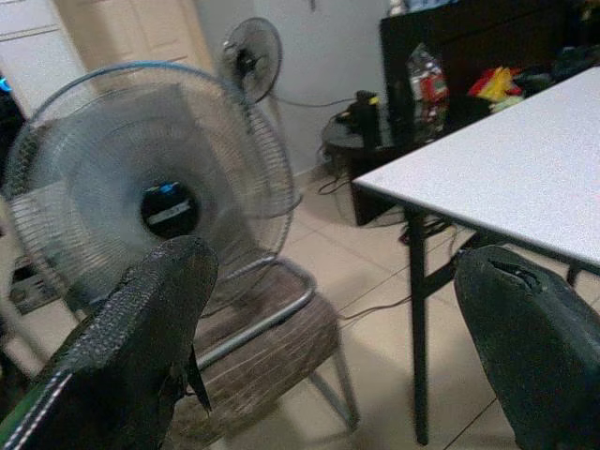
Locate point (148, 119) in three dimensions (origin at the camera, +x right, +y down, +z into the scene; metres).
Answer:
(-0.238, -0.163, 0.584)

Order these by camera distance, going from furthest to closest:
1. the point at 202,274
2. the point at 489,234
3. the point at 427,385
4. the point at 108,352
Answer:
1. the point at 427,385
2. the point at 489,234
3. the point at 202,274
4. the point at 108,352

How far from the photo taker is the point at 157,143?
0.591m

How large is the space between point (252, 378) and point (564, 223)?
0.565 m

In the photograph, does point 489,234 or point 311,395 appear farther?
point 311,395

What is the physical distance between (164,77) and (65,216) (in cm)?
26.2

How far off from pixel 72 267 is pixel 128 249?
0.088m

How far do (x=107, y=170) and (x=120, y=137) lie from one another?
0.177 ft

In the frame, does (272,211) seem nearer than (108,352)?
No

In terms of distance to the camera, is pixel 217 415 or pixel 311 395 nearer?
pixel 217 415

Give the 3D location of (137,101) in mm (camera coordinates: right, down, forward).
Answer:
(-254, -190, 582)

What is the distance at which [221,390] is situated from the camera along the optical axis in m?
0.686

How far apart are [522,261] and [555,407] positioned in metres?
0.028

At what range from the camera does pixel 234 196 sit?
0.644 m

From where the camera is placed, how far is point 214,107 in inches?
24.39

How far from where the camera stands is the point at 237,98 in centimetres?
62.6

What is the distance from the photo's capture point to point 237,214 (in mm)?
663

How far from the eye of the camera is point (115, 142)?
578mm

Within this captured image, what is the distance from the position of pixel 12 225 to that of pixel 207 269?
627 mm

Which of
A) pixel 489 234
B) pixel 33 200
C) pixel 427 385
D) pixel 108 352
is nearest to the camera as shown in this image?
pixel 108 352

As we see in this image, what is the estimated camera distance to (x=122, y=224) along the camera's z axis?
59.6 centimetres

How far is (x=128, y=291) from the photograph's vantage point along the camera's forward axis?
2.71 inches

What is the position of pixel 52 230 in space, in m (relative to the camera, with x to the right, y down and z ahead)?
(-0.382, 0.006, 0.579)
